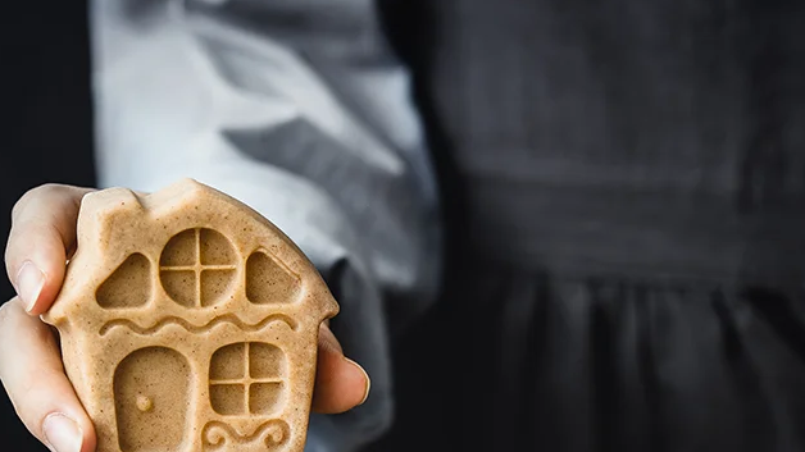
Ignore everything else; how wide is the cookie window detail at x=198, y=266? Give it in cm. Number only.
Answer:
2.1
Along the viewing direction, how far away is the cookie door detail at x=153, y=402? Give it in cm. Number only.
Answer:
54.6
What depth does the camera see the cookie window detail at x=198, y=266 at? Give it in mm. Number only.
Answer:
534
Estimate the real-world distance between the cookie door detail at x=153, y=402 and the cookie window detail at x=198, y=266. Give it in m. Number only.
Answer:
0.039
